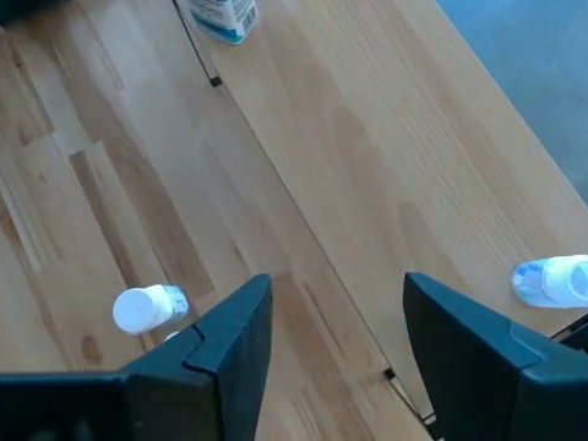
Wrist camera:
Looking at pixel (205, 273) and pixel (486, 147), the one further back is pixel (205, 273).
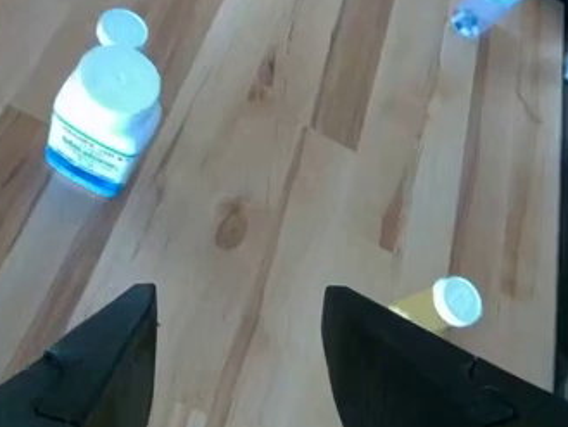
Looking at pixel (235, 80) and pixel (152, 180), the one further back is pixel (235, 80).
